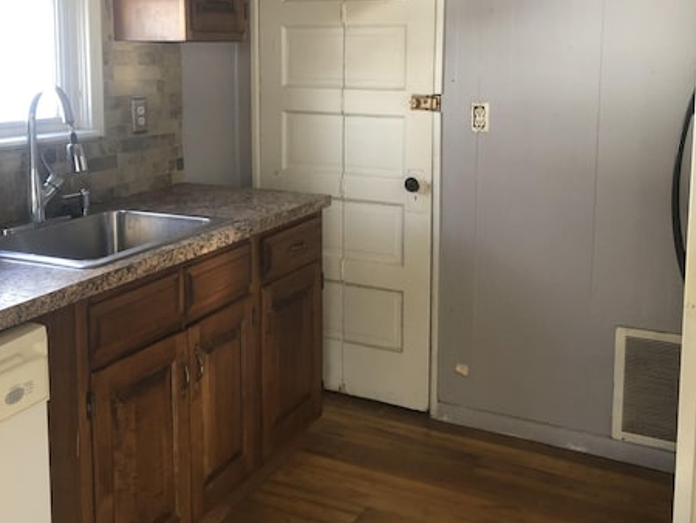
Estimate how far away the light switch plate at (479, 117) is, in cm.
318.0
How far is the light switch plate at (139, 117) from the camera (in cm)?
310.0
